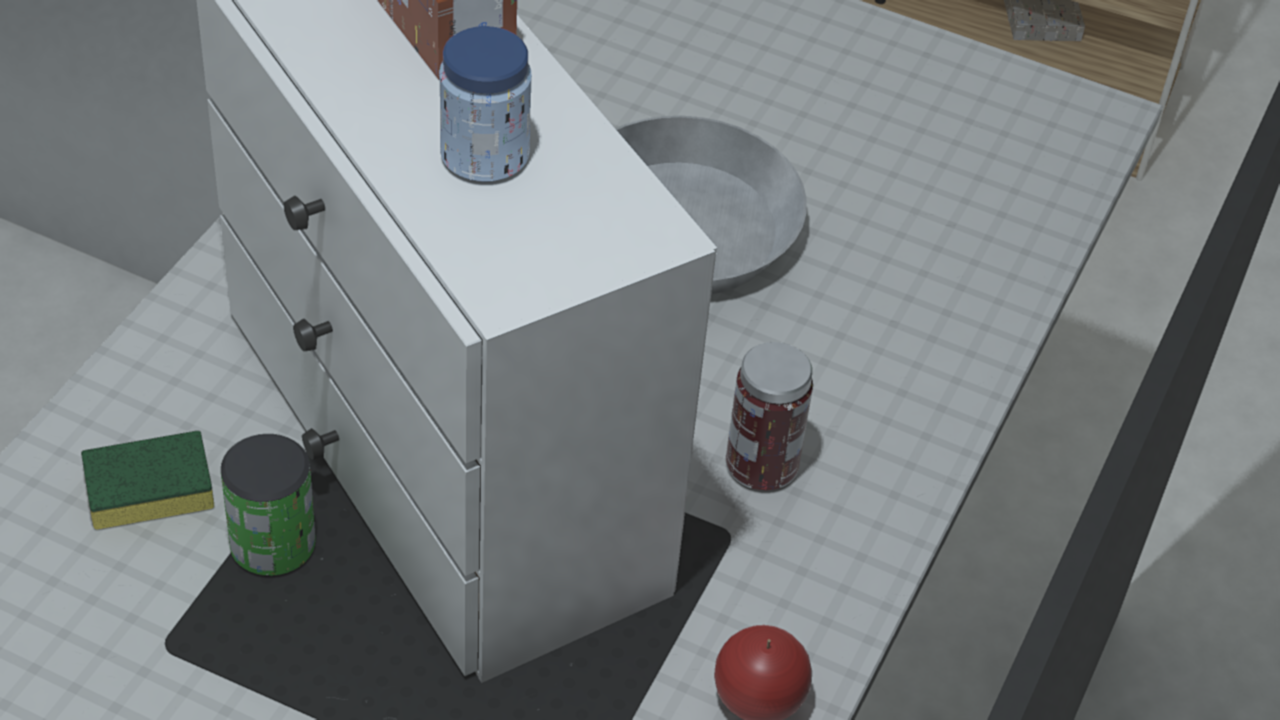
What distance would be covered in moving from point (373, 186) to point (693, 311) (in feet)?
0.835

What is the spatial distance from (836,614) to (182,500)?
579 millimetres

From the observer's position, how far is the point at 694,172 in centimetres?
228.2

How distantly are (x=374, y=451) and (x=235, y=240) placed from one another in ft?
0.916

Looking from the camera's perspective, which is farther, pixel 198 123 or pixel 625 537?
pixel 198 123

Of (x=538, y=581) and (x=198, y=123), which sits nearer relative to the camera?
(x=538, y=581)

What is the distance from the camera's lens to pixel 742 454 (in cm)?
197.4

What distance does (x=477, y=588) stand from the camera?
1757 millimetres

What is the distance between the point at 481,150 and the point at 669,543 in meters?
0.415

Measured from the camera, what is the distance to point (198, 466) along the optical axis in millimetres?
1943

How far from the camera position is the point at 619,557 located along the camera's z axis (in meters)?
1.825

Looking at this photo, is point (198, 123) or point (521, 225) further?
point (198, 123)

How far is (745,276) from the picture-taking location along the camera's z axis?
84.34 inches

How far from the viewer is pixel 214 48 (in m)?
1.829

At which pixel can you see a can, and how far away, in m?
(268, 504), 1.827 m

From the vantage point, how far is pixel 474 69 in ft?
5.157

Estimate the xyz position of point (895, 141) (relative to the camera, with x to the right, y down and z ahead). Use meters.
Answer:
(0.271, -0.232, 2.340)

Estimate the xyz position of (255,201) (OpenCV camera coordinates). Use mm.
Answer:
(-328, -135, 1885)
